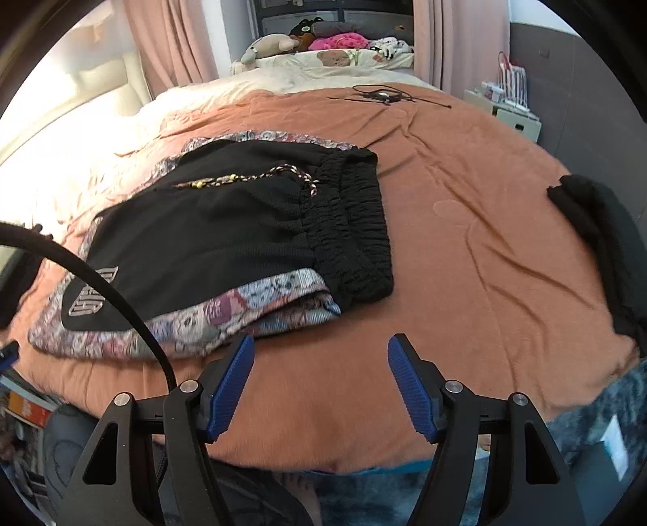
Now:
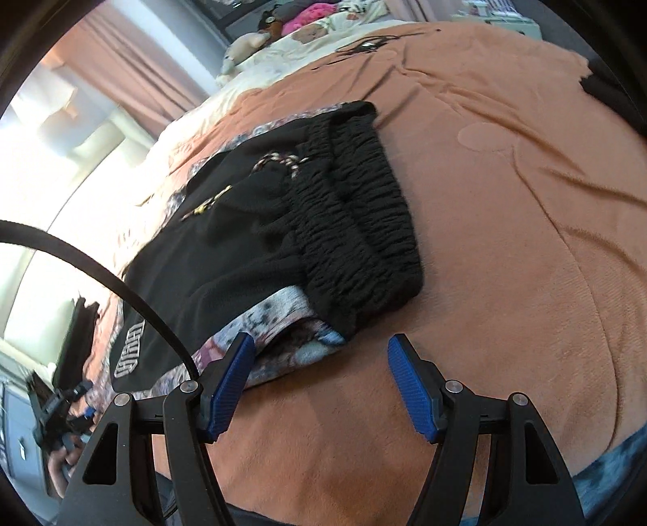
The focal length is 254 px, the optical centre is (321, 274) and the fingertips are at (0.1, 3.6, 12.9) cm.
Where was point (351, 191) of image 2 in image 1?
[351, 219]
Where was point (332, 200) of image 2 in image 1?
[343, 221]
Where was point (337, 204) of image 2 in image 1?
[345, 225]
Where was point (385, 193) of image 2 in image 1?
[376, 228]
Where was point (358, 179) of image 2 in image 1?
[358, 212]
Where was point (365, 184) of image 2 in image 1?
[362, 217]
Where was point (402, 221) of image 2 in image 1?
[385, 251]
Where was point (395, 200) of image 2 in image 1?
[383, 235]
